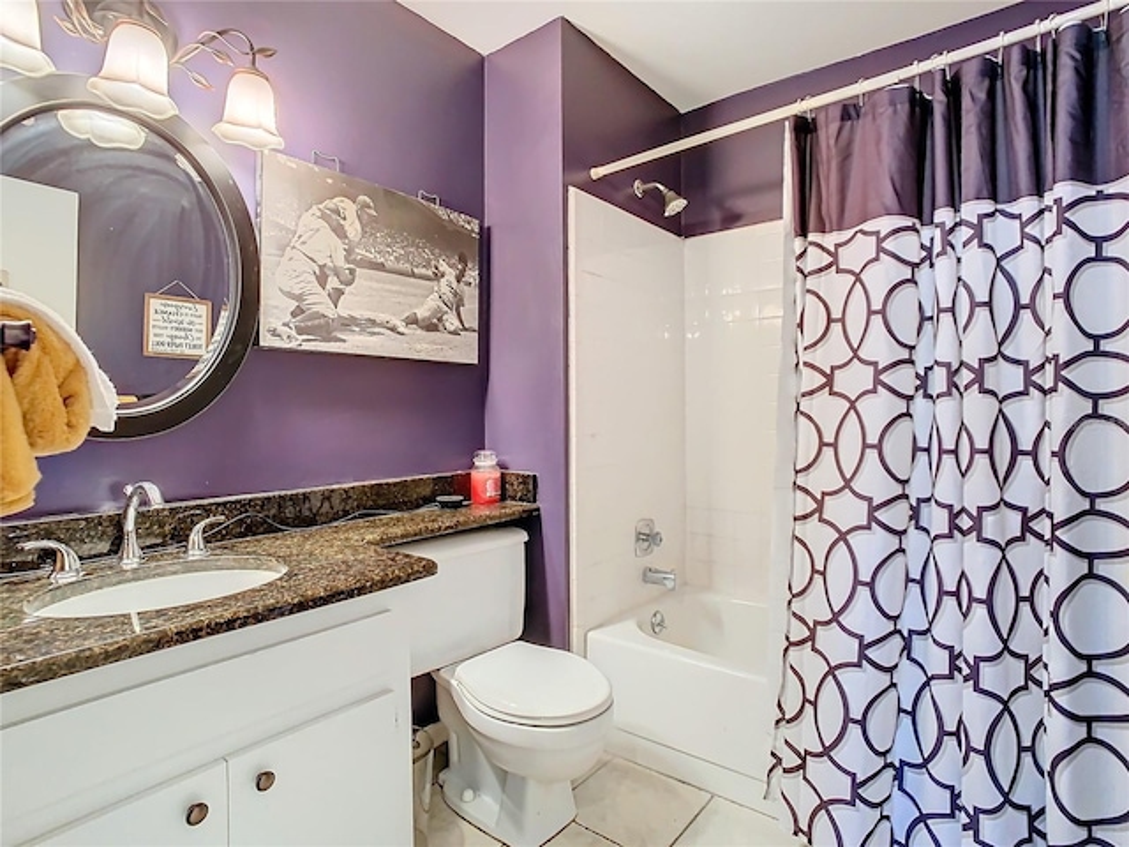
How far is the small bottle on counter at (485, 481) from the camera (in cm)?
209.2
